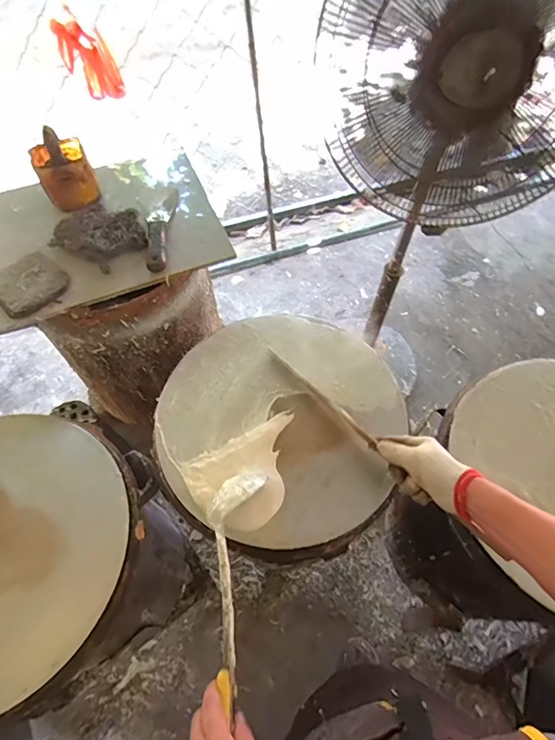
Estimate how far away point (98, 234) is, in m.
0.712
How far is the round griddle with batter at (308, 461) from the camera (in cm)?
66.7
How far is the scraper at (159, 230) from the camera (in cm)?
74.9
